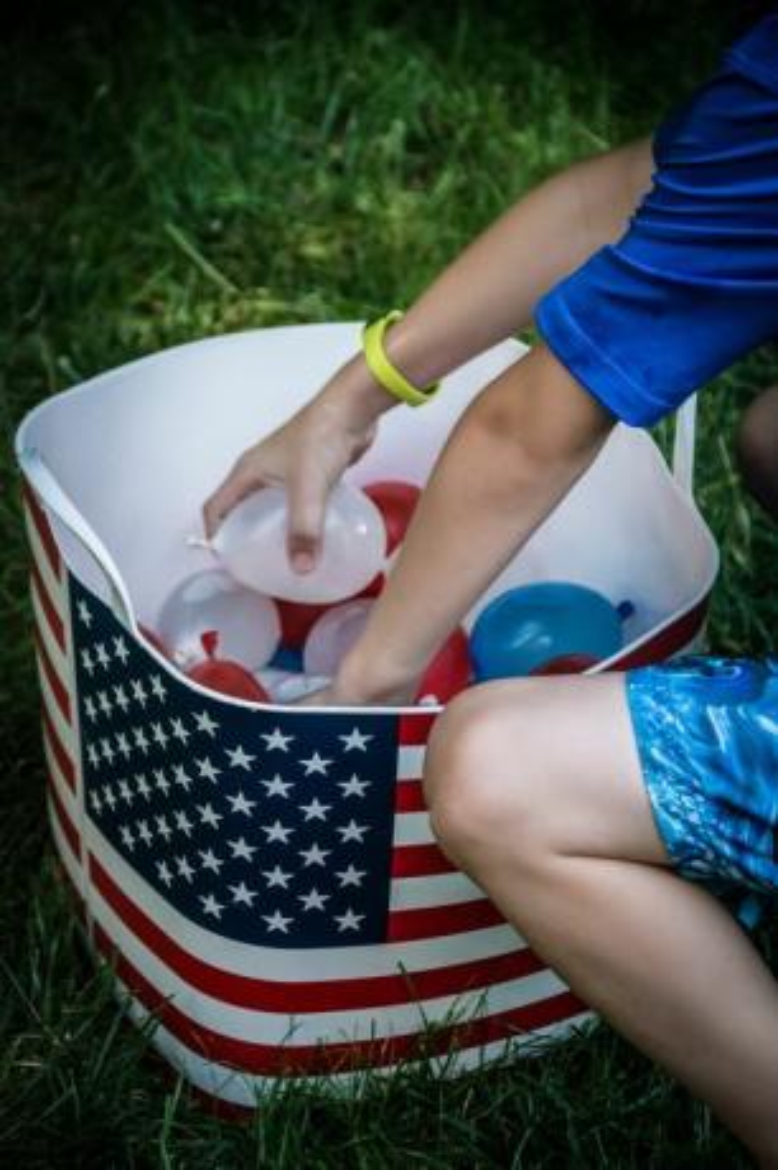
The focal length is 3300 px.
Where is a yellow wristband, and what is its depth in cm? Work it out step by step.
Position in the image: (385, 364)
Opposite edges: (369, 324), (415, 405)
Span in pixels = sqrt((415 - 369)**2 + (405 - 324)**2) = 93 px
Actual span ~ 5.3 cm
Distance = focal length * actual span / span in pixels = 3300 * 5.3 / 93 = 188.1 cm
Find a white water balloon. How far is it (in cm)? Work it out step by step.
Position in the image: (268, 545)
Opposite edges: (209, 545), (385, 545)
Span in pixels = 385 - 209 = 176 px
Actual span ~ 10.7 cm
Distance = focal length * actual span / span in pixels = 3300 * 10.7 / 176 = 200.6 cm
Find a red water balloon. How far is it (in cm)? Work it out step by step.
Position in the image: (225, 672)
Opposite edges: (202, 642), (268, 700)
Span in pixels = sqrt((268 - 202)**2 + (700 - 642)**2) = 88 px
Actual span ~ 5.3 cm
Distance = focal length * actual span / span in pixels = 3300 * 5.3 / 88 = 198.8 cm
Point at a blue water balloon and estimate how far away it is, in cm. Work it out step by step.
Position in the image: (545, 629)
Opposite edges: (471, 644), (631, 609)
Span in pixels = sqrt((631 - 471)**2 + (644 - 609)**2) = 164 px
Actual span ~ 9.8 cm
Distance = focal length * actual span / span in pixels = 3300 * 9.8 / 164 = 197.2 cm
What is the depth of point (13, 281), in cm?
246.1
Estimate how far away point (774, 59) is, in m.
1.593
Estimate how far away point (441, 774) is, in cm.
167.4
